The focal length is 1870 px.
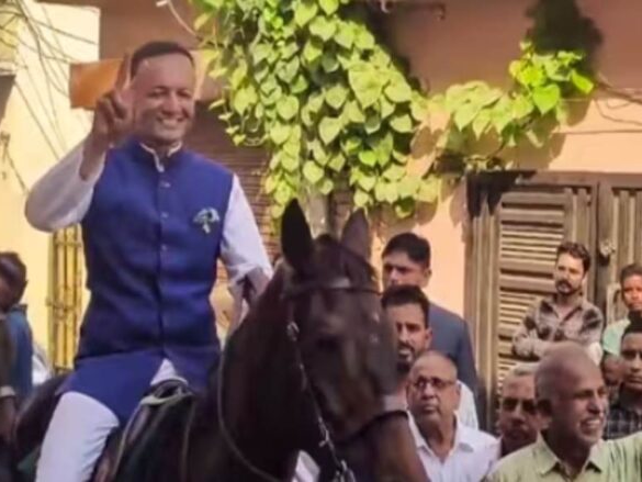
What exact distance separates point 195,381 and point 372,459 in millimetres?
1400

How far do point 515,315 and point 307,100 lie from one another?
6.56 feet

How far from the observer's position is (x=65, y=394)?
231 inches

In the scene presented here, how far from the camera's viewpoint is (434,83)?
12.3 meters

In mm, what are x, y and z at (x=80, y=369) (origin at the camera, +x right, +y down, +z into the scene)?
(-760, 406, 5920)

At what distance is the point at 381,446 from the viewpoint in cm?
469

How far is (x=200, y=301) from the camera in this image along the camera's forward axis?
232 inches

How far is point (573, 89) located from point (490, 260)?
1.31 m

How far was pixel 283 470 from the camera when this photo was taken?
5.09 meters

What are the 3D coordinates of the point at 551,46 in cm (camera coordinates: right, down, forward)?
(140, -118, 1130)

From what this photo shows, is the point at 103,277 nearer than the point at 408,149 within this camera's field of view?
Yes

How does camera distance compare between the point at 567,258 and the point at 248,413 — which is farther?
the point at 567,258

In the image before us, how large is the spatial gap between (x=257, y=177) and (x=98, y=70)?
5.33ft

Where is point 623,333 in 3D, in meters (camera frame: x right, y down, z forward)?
(1.36, 0.41, 8.36)

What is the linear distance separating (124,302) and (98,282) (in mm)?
125

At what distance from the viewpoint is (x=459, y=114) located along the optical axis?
11.6 metres

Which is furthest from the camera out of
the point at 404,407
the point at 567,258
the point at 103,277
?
the point at 567,258

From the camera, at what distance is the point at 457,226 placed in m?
12.1

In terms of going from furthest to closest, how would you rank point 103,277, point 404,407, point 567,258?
point 567,258, point 103,277, point 404,407

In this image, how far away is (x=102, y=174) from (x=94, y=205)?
103 mm

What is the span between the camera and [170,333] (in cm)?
587

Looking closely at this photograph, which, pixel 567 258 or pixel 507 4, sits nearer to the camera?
pixel 567 258

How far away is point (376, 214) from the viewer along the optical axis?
1242cm
